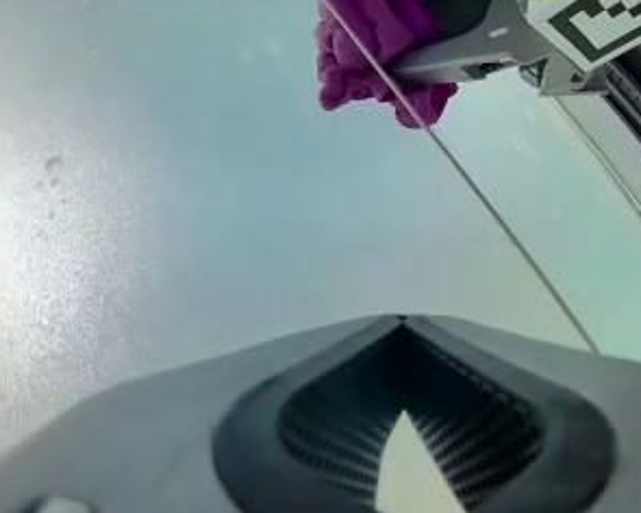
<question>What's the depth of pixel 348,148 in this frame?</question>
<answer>About 21.0 centimeters from the camera.</answer>
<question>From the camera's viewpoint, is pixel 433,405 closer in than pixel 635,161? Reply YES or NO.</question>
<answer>YES</answer>
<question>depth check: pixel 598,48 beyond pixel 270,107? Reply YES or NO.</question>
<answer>NO</answer>
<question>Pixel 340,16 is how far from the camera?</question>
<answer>Maybe 16.9 centimeters.</answer>
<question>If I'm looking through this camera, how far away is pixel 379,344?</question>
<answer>That's 10.2 centimeters.</answer>
